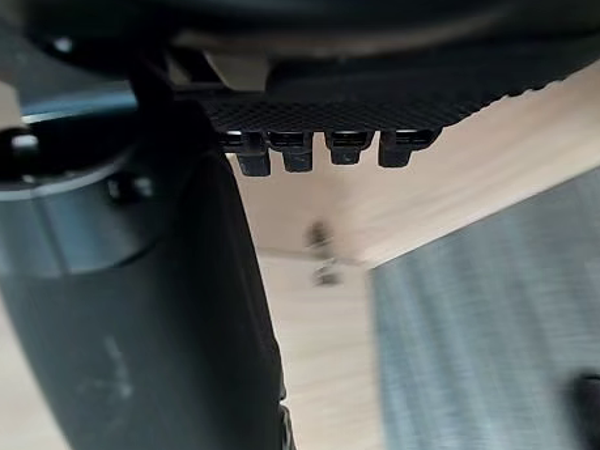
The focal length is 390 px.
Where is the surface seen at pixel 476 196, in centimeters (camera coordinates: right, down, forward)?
(27.0, -4.3, 58.9)

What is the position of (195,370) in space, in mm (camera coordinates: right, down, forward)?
(-15, 21, 57)

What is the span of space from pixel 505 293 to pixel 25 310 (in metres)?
0.65

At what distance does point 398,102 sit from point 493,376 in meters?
0.63

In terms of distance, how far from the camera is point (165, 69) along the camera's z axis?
61 mm

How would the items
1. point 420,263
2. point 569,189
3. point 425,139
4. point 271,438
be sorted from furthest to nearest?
point 420,263, point 569,189, point 425,139, point 271,438

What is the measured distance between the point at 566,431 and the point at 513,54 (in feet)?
2.07

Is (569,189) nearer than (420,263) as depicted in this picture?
Yes

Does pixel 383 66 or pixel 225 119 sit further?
pixel 225 119

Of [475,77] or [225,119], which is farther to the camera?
[225,119]

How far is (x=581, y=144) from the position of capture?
0.50 meters

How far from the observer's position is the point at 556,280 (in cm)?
53.9

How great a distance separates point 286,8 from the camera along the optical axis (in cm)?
5.0

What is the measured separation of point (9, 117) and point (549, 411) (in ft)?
2.33

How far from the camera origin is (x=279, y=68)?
0.207ft

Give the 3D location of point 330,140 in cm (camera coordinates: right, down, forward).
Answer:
(0.9, -2.6, 12.1)

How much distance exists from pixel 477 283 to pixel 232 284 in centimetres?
63.9

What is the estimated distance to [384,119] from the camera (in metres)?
0.09

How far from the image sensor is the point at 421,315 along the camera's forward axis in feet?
2.23

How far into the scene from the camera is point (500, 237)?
60.6cm

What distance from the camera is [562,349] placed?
1.699 ft

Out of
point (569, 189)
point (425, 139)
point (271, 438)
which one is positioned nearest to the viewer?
point (271, 438)
